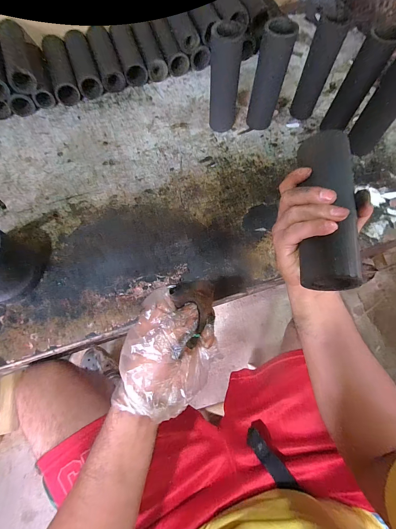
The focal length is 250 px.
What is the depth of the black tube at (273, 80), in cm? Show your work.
Edges: (286, 16), (251, 130)
Real size ~ 23.2 cm
Apparent size = sqrt((286 - 251)**2 + (130 - 16)**2) = 119 px
Distance = focal length * real size / apparent size = 250 * 23.2 / 119 = 48.7 cm
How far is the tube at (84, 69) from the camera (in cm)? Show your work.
Edges: (73, 30), (94, 99)
Real size ~ 17.8 cm
Apparent size = sqrt((94 - 73)**2 + (99 - 30)**2) = 72 px
Distance = focal length * real size / apparent size = 250 * 17.8 / 72 = 61.8 cm
